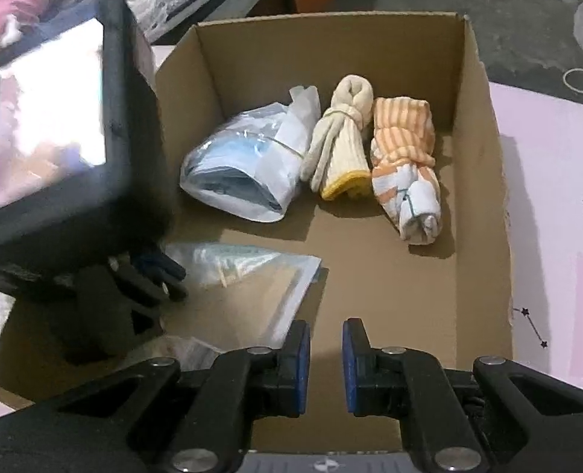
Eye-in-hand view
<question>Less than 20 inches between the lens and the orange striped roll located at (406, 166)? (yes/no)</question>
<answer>yes</answer>
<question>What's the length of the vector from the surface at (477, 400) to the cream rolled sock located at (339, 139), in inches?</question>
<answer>Close to 10.1 inches.</answer>
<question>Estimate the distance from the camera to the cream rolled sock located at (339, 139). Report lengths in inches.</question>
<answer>I'd estimate 12.3 inches.</answer>
